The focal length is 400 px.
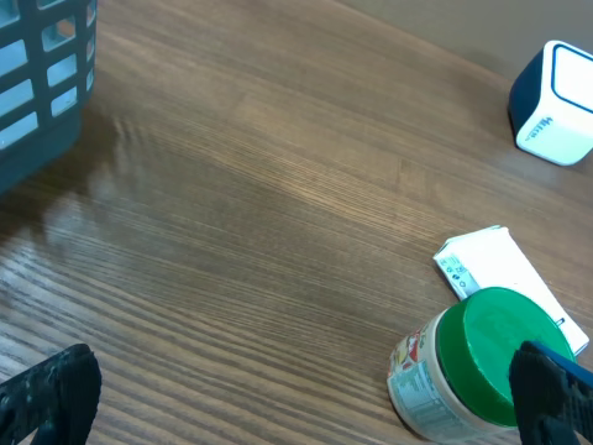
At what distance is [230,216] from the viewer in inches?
11.43

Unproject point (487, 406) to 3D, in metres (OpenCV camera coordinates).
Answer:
(0.088, 0.085, 0.181)

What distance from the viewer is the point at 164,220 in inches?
10.75

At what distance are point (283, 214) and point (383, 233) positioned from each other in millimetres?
85

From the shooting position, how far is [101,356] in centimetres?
21.4

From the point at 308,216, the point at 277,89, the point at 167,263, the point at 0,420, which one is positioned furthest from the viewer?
the point at 277,89

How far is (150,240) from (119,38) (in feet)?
0.721

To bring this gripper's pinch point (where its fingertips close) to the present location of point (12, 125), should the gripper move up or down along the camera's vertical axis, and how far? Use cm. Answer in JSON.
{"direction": "up", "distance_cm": 8.5}

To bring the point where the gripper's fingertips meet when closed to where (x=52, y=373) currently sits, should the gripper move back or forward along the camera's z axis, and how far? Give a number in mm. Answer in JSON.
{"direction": "back", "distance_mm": 17}

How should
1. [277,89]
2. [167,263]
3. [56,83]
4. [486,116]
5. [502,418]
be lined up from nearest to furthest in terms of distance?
[502,418] < [56,83] < [167,263] < [277,89] < [486,116]

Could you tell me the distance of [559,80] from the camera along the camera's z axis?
444 millimetres

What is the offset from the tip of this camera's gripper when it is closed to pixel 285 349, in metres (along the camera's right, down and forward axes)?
(-0.008, 0.044, 0.151)

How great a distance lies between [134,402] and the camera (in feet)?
0.676

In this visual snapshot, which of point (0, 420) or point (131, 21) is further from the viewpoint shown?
point (131, 21)

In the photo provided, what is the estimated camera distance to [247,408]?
22.0 cm

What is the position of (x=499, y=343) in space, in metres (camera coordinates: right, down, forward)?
(0.099, 0.058, 0.190)

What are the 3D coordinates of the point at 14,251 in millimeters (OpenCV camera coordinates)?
(-161, 17, 232)

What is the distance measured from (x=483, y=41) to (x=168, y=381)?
58.2 cm

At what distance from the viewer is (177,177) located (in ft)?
0.973

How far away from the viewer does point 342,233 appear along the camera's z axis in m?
0.313

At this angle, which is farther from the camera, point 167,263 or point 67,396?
point 167,263

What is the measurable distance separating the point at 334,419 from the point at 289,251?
0.113 m

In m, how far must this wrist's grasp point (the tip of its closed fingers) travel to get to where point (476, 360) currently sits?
0.122

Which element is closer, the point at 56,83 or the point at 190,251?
the point at 56,83

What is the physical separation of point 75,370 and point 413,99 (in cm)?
45.3

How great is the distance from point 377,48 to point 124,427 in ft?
1.591

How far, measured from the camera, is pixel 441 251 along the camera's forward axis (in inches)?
12.11
